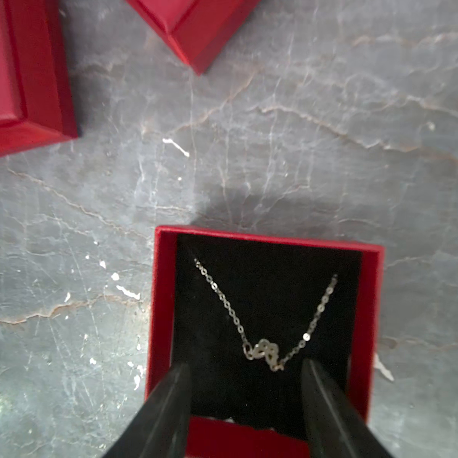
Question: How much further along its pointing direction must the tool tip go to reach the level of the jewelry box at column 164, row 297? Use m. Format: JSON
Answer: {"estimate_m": 0.027}

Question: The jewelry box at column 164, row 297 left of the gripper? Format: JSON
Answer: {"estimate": true}

